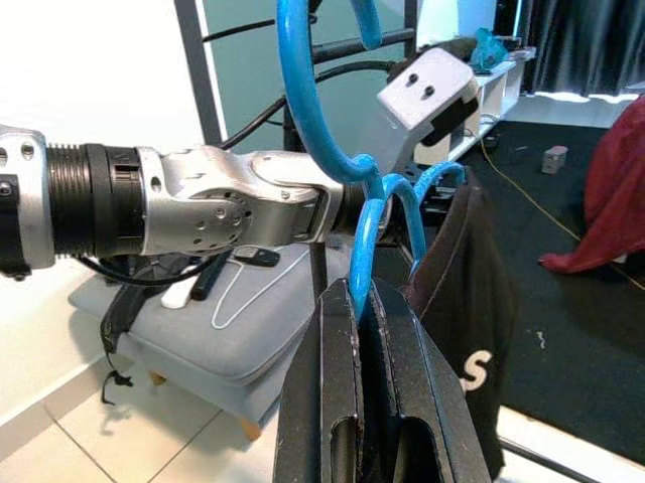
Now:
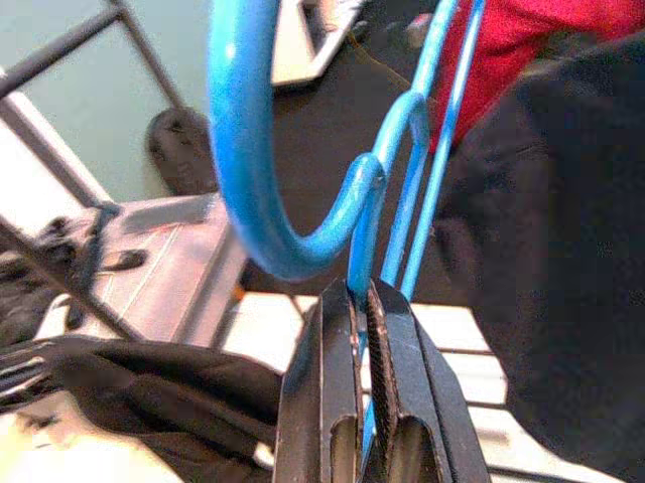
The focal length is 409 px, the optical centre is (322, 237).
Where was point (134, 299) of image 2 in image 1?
[261, 294]
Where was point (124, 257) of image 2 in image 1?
[259, 253]
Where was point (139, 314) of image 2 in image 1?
[263, 309]
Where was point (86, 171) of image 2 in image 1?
hidden
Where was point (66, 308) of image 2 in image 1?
[195, 278]
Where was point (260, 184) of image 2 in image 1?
moved
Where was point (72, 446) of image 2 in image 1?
[127, 419]
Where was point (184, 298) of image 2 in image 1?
[306, 310]
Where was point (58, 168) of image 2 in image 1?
hidden
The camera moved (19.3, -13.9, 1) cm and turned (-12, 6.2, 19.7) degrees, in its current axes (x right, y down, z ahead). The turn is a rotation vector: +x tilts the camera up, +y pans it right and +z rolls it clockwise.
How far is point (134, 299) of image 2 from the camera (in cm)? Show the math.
In image 1: (261, 294)
Lens distortion: small
Without the rotation = (261, 294) rotated by (12, -6.2, -19.7) degrees = (225, 235)
Shift in x = 225 − 134 = 91 px
Pixels from centre = 225 − 322 = -97 px
Depth = (focal length × move right − pixels from centre × move ahead) / shift = (409 × 19.3 − (-97) × 1) / 91 = (7893.7 − (-97)) / 91 = 7990.7 / 91 = 87.8 cm
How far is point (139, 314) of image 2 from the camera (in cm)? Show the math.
In image 1: (263, 309)
Lens distortion: small
Without the rotation = (263, 309) rotated by (12, -6.2, -19.7) degrees = (233, 248)
Shift in x = 233 − 139 = 94 px
Pixels from centre = 233 − 322 = -89 px
Depth = (focal length × move right − pixels from centre × move ahead) / shift = (409 × 19.3 − (-89) × 1) / 94 = (7893.7 − (-89)) / 94 = 7982.7 / 94 = 84.9 cm
